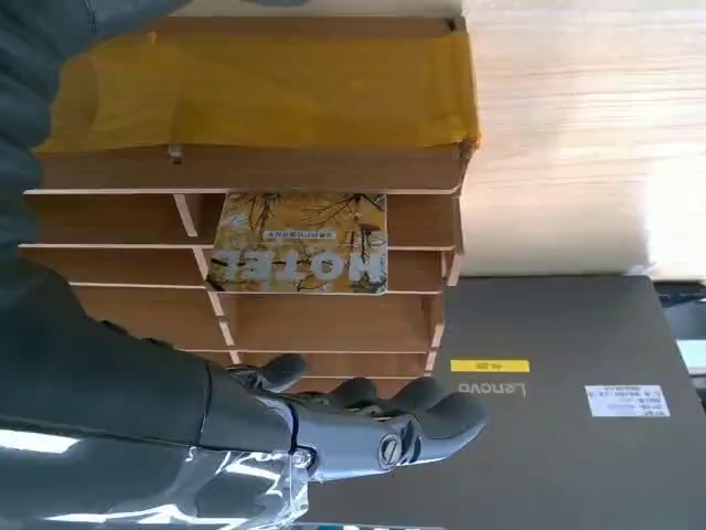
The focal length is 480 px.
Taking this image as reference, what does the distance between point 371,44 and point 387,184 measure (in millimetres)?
57

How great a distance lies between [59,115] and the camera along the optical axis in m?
0.173

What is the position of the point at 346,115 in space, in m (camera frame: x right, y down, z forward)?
(-0.002, -0.053, 0.169)

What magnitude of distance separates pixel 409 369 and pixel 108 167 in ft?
0.582

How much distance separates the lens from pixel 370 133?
0.168 metres

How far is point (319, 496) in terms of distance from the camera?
1.316 ft

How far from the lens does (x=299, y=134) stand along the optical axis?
168mm

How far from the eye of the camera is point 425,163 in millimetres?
165

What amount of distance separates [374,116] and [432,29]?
0.044 metres

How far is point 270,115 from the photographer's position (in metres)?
0.169

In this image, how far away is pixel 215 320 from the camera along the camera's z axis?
24.6cm

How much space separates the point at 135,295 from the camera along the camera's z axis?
25.1 centimetres

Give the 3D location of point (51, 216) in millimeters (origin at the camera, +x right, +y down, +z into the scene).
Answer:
(-121, -19, 192)

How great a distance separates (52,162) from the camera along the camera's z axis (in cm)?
16.8

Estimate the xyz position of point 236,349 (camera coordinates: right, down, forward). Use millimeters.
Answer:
(-59, 43, 244)
